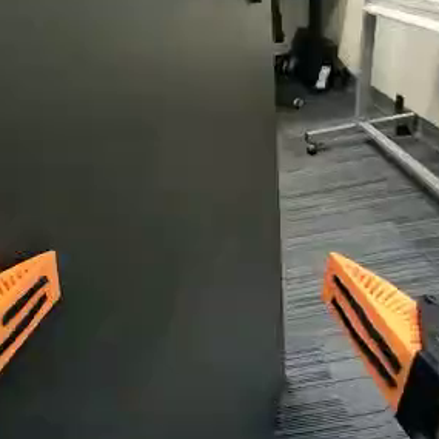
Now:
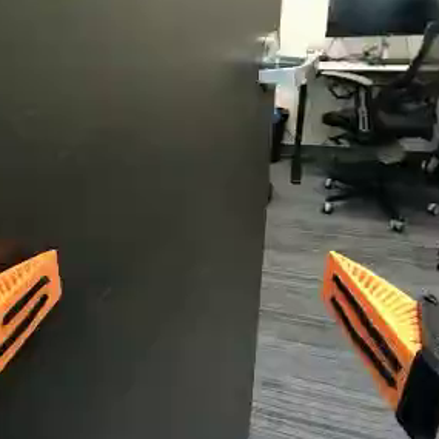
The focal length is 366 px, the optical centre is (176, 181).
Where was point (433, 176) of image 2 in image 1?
[294, 74]
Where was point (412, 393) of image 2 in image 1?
on the gripper
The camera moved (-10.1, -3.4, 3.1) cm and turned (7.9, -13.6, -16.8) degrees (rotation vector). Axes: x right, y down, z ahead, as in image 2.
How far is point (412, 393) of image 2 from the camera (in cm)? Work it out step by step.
Match in image 1: it moves with the camera, so can't triangulate
Depth by eye ≈ 11.4 cm
